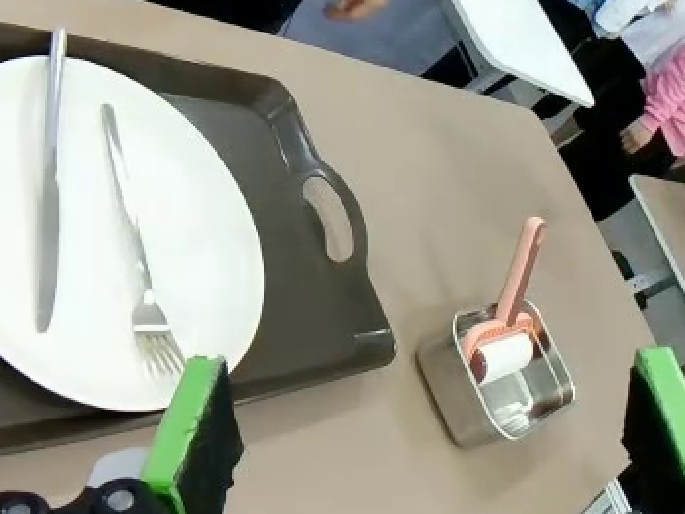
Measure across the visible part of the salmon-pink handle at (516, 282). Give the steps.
Real size ≈ 11.0 cm
Opposite edges: (502, 325), (539, 217)
Size in the image = √((539 − 502)² + (325 − 217)²) = 114 px
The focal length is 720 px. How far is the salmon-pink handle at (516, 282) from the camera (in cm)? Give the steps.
Distance = focal length × real size ÷ size in the image = 720 × 11.0 ÷ 114 = 69.5 cm
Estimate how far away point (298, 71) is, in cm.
74.3
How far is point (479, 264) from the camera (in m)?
0.83
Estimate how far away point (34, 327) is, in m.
0.36
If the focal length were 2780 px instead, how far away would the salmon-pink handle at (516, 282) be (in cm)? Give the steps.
Distance = focal length × real size ÷ size in the image = 2780 × 11.0 ÷ 114 = 268.2 cm
